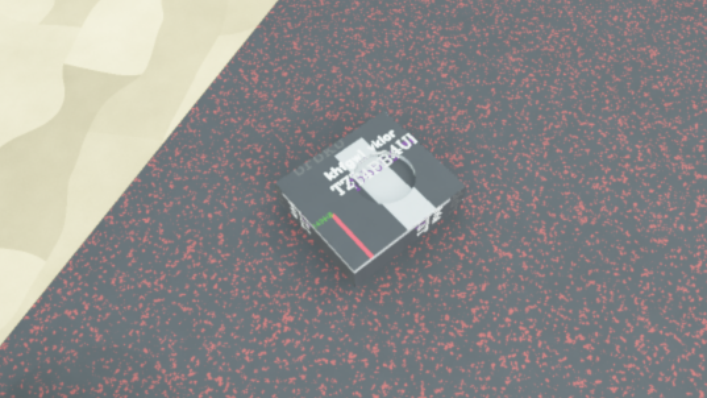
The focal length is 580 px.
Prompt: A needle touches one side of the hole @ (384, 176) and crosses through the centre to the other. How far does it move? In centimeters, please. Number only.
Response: 3.1

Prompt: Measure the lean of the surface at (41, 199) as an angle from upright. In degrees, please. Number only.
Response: 90

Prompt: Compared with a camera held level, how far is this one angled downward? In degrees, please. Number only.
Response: 58

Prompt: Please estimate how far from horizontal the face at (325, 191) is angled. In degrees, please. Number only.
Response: 0

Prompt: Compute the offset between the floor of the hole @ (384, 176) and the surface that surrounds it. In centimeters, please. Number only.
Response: 0.3

